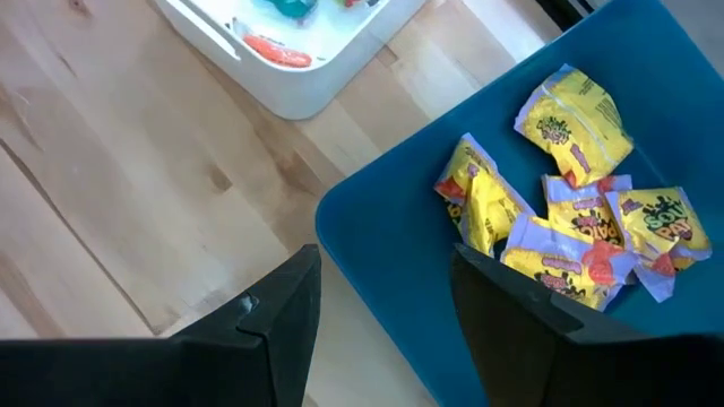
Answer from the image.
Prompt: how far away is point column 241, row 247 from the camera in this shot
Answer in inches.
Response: about 8.8 inches

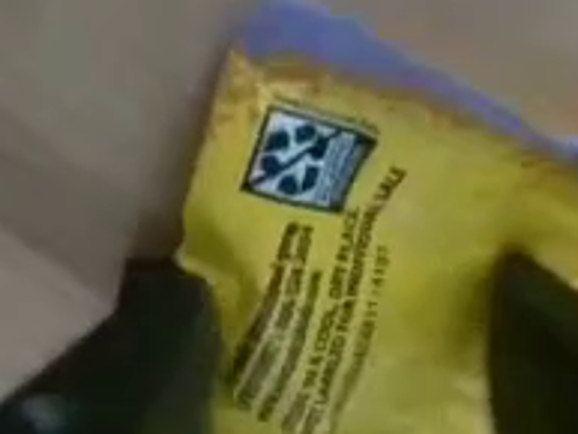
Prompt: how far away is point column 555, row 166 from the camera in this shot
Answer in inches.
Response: about 3.9 inches

